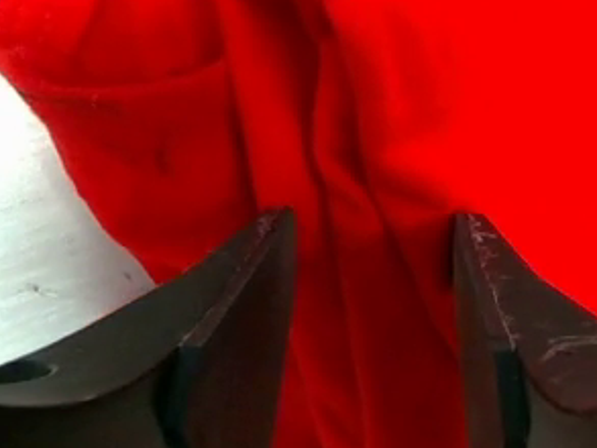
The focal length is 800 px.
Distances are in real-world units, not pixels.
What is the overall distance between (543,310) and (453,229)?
4.6 cm

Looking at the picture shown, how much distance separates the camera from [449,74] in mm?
147

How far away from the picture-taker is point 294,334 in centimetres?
16.1

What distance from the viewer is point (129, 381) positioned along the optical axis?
75mm

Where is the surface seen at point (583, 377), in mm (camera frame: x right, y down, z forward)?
(26, 14, 73)

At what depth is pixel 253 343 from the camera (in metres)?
0.116

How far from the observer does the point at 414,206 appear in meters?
0.146

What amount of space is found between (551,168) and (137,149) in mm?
82

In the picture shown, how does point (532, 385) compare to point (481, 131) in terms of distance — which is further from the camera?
point (481, 131)

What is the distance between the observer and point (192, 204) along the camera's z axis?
0.158m

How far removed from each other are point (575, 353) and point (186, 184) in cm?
9.3

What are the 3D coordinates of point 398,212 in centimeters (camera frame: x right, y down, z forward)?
(1.8, -0.2, 14.6)

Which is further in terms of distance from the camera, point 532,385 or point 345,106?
point 345,106

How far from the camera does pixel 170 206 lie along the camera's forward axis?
15.7cm

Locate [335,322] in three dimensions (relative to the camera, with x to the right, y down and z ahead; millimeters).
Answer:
(7, 19, 157)

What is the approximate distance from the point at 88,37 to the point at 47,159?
3.3cm

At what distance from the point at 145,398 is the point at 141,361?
1.1 cm

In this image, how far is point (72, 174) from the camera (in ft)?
0.511

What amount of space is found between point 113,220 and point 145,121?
0.067 ft

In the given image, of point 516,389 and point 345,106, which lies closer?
point 516,389

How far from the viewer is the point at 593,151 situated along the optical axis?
0.535ft
